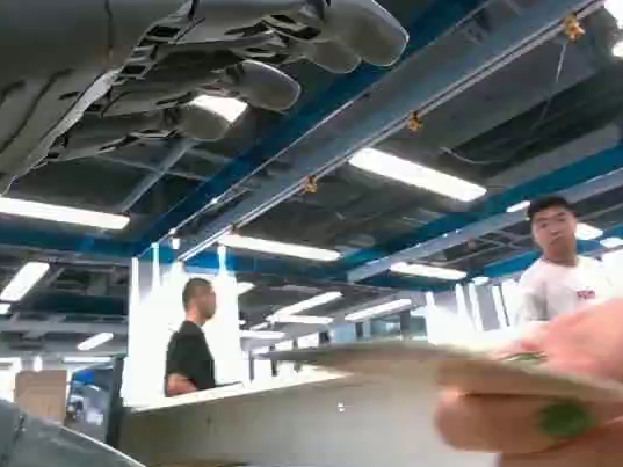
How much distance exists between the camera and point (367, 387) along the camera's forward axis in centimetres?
73.4

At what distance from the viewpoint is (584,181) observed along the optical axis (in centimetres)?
356.0

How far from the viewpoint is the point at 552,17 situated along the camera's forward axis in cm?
214.7

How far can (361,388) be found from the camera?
74.2cm

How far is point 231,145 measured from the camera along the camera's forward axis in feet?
10.937
